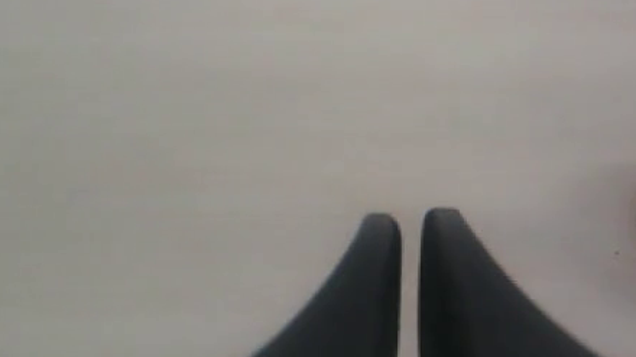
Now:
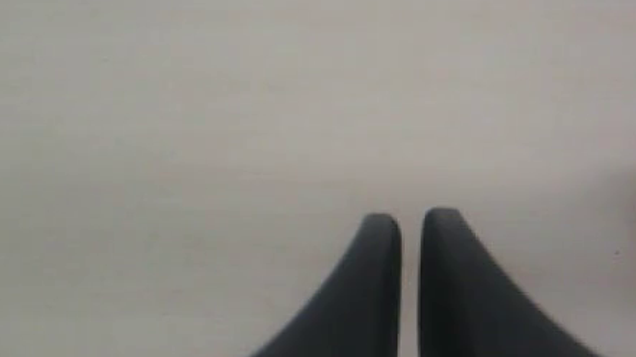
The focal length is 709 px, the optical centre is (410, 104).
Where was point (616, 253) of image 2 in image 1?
[614, 253]
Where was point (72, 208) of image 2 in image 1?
[70, 209]
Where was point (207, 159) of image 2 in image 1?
[205, 159]
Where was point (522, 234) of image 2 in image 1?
[520, 234]
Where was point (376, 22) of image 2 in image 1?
[375, 22]
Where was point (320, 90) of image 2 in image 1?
[318, 90]
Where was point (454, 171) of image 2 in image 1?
[452, 171]
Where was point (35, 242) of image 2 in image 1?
[33, 242]
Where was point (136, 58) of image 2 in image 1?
[135, 59]
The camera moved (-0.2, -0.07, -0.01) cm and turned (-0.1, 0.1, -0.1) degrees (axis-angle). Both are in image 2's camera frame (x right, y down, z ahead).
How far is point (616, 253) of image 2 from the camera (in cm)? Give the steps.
In image 1: (614, 253)
Lens distortion: small
Corrected for the turn = (614, 253) rotated by (0.1, -0.1, 0.1) degrees = (612, 252)
Parallax in x = 612 - 616 = -4 px, too small to triangulate
Estimated depth ≈ 36.9 cm
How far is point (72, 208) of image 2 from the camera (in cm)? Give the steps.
In image 1: (70, 209)
Lens distortion: small
Corrected for the turn = (70, 209) rotated by (0.1, -0.1, 0.1) degrees = (68, 207)
Parallax in x = 68 - 72 = -4 px, too small to triangulate
Estimated depth ≈ 39.5 cm
